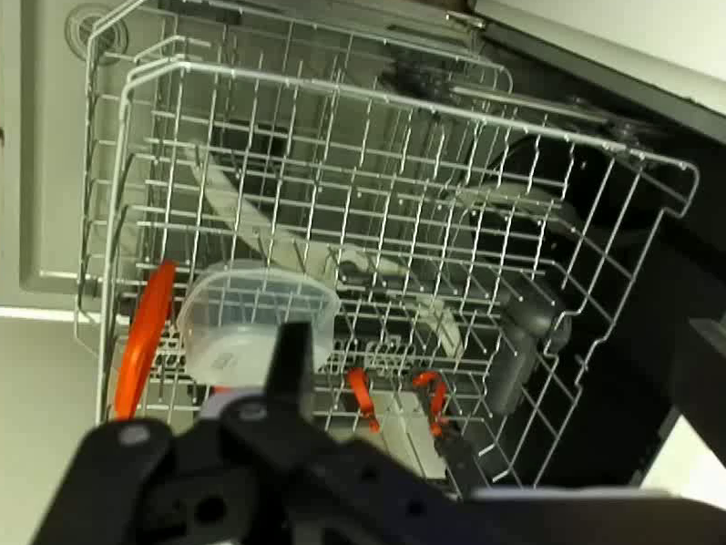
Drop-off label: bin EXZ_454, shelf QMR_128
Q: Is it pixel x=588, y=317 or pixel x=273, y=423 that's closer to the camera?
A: Pixel x=273, y=423.
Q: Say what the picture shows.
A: A dark gripper reaches over the wire racks of an open dishwasher holding a clear plastic container, an upright orange-red disc and some items with orange-red parts.
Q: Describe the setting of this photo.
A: It is the inside of an open dishwasher with wire racks.
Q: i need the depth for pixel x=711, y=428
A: 14.0 cm.
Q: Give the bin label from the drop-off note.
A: The bin label is EXZ_454.
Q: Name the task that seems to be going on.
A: Loading or unloading a dishwasher
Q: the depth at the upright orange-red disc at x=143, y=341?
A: 67.6 cm.
